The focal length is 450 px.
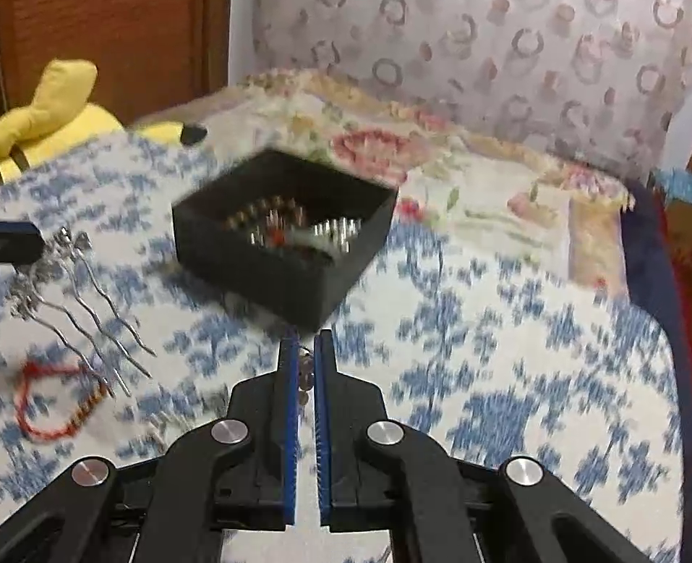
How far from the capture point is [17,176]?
1.294 ft

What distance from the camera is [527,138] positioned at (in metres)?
1.95

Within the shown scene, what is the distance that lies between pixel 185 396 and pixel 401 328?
155 millimetres

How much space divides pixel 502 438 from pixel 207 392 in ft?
0.60

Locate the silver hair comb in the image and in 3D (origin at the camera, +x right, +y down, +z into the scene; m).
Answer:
(77,304), at (-0.196, 0.021, 0.286)

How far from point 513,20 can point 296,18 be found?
1.09m

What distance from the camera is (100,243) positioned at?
338 mm

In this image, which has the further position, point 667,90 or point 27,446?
point 667,90

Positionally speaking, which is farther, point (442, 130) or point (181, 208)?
point (442, 130)

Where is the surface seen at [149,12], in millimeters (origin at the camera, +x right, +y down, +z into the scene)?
(-539, -740, 986)

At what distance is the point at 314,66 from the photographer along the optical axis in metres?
2.12

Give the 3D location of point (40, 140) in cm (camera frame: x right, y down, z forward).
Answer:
(-52.1, -23.2, 60.5)

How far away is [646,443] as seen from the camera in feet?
0.84

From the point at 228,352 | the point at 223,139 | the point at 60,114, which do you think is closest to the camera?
the point at 228,352

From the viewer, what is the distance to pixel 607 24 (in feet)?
4.84

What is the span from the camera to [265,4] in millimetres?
1988

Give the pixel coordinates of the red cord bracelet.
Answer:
(56,398)

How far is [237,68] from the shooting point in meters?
2.21

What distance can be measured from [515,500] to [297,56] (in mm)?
2391
